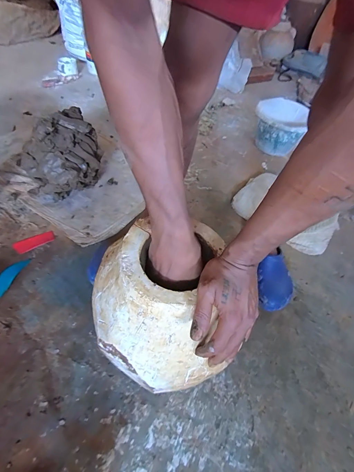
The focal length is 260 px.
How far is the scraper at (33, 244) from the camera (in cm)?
79.8
